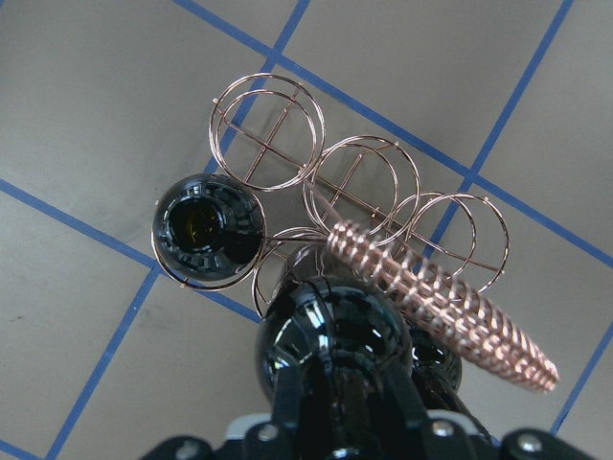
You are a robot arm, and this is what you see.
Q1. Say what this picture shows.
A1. A gripper holds a dark, glossy bottle over a copper wire rack made of rings.

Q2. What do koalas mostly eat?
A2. Koalas mostly eat eucalyptus leaves.

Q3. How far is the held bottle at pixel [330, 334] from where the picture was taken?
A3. 17.1 centimetres

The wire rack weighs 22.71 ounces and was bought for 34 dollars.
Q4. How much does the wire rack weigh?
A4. The wire rack weighs 22.71 ounces.

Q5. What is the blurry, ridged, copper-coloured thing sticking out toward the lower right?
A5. It looks like a handle wrapped in coiled copper wire.

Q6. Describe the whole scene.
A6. Seen from above, a copper-coloured wire rack with round hoops stands on a pale tiled surface with blue lines between the tiles. Some hoops are empty, while dark, shiny bottles are in or near others. A dark gripper reaches in from the bottom edge.

